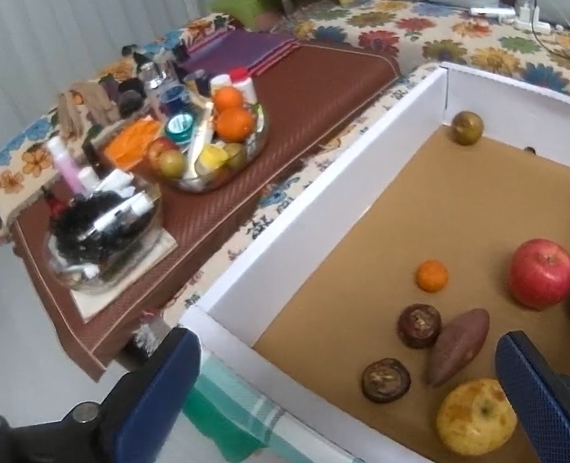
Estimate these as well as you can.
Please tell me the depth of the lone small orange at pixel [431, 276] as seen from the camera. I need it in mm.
352 millimeters
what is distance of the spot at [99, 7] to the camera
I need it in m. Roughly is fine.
2.12 meters
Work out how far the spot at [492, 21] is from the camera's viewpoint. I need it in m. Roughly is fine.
1.01 meters
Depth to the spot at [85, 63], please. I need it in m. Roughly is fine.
2.29 meters
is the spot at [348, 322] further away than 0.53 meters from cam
No
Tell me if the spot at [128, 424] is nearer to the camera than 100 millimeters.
Yes
